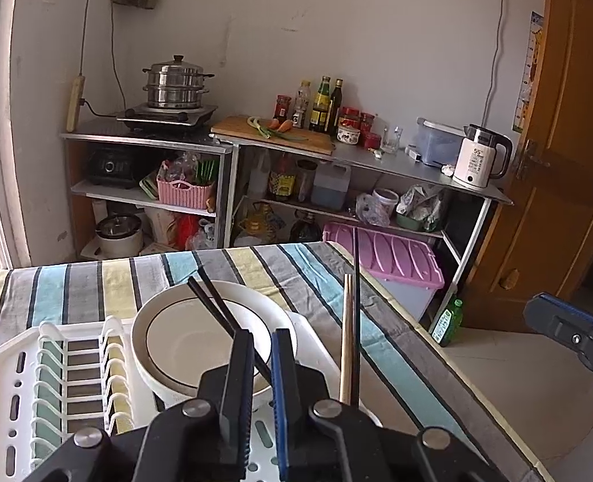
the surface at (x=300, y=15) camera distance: 1363 mm
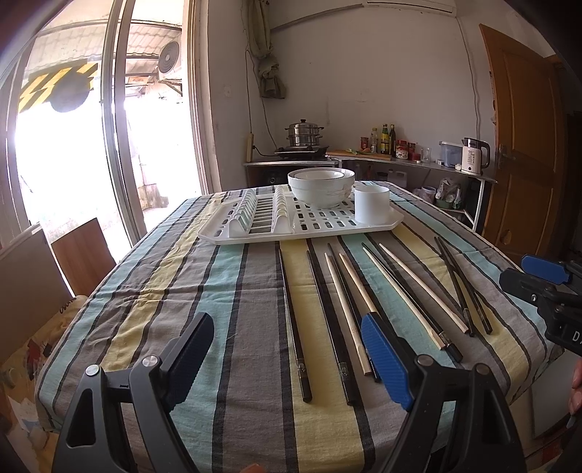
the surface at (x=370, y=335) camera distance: 101 mm
